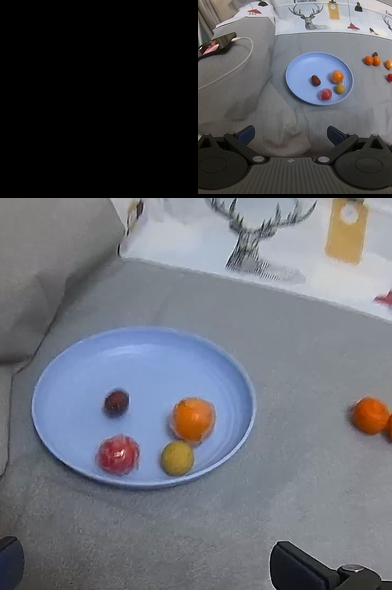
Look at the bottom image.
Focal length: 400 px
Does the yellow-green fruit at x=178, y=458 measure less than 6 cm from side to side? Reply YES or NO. YES
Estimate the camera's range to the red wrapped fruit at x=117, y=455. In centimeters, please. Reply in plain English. The red wrapped fruit at x=117, y=455 lies at roughly 30.4 cm from the camera.
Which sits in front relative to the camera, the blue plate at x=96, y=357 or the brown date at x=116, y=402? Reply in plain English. Comparing the blue plate at x=96, y=357 and the brown date at x=116, y=402, the smaller distance from the camera belongs to the brown date.
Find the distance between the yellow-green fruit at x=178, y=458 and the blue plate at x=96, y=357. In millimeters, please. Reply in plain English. The actual distance between the yellow-green fruit at x=178, y=458 and the blue plate at x=96, y=357 is close to 154 mm.
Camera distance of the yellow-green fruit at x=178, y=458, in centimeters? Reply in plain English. From the lens, the yellow-green fruit at x=178, y=458 is about 30.8 cm away.
